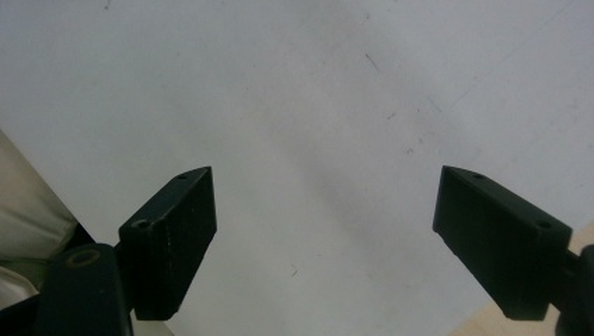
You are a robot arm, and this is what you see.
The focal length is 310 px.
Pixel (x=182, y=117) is 0.0cm above the table.
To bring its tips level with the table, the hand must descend 10.1cm.
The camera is 21.3cm above the table.
